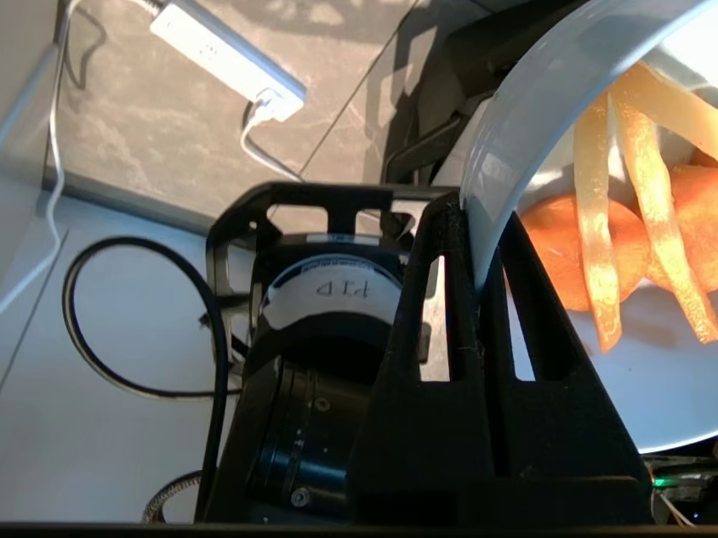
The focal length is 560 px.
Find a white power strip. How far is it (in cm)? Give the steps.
Location: (186, 26)
Endpoints: (214, 75), (242, 36)
Size in pixels = √((242 - 214)² + (75 - 36)²) = 48 px
Actual size ≈ 6.5 cm
Distance = focal length × actual size / size in pixels = 560 × 6.5 / 48 = 75.8 cm
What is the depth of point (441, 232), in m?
0.119
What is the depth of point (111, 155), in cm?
93.4
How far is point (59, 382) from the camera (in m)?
0.790
